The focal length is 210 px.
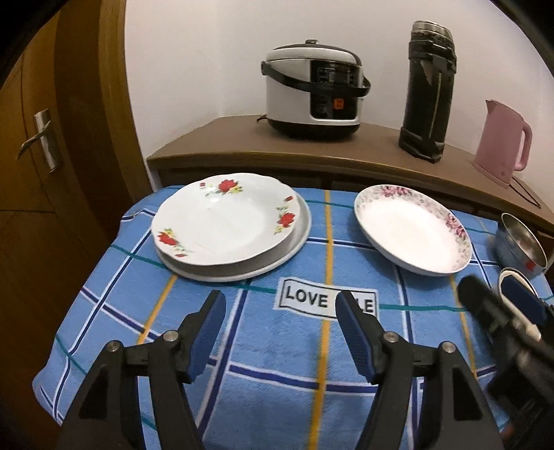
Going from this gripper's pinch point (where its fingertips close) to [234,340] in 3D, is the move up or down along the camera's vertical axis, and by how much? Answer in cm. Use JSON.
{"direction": "down", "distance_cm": 4.9}

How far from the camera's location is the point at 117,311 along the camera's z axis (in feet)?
0.54

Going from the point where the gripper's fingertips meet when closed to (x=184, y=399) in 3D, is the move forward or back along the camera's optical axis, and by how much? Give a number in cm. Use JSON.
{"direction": "back", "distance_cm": 8.5}

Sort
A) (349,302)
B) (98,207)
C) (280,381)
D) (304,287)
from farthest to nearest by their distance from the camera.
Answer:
(98,207) > (304,287) > (280,381) > (349,302)

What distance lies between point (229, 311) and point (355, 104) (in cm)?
41.3

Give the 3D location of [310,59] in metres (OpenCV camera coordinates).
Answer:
(0.055, -0.305, 0.264)

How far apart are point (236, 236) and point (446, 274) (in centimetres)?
23.8

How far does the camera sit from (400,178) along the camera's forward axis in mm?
313

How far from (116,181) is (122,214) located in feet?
0.29

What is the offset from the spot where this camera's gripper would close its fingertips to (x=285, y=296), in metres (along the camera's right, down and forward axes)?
(0.006, 0.018, 0.057)

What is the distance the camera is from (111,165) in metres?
0.30

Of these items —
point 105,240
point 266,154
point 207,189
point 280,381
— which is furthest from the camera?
point 105,240

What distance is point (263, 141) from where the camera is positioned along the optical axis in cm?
38.4

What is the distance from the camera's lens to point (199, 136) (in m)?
0.45

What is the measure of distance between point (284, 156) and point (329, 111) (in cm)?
12.8

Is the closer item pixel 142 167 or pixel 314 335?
pixel 314 335

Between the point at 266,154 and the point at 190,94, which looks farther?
the point at 190,94

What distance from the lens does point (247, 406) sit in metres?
0.12

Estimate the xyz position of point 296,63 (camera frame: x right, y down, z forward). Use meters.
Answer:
(0.031, -0.303, 0.275)

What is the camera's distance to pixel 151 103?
0.33 m

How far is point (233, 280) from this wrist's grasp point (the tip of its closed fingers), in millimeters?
76

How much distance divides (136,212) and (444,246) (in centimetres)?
47.3

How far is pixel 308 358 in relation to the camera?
0.14 meters

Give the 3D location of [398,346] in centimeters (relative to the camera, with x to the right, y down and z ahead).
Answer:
(4.7, 4.2, 6.5)

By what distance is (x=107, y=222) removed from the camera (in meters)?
0.42

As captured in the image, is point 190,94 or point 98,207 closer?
point 98,207

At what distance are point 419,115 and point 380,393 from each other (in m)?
0.47
